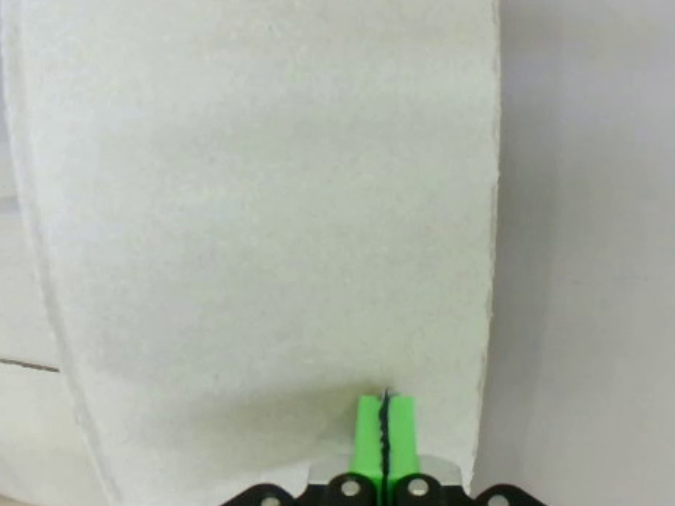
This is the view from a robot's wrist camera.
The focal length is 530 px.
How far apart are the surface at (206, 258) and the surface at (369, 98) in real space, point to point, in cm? 6 centimeters
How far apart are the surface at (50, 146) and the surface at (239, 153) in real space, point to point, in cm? 5 centimeters
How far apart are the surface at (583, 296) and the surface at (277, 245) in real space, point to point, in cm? 14 centimeters
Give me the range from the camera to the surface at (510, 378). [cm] 22 centimeters
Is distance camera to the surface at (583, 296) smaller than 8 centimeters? No
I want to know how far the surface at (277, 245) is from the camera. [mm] 132 millimeters
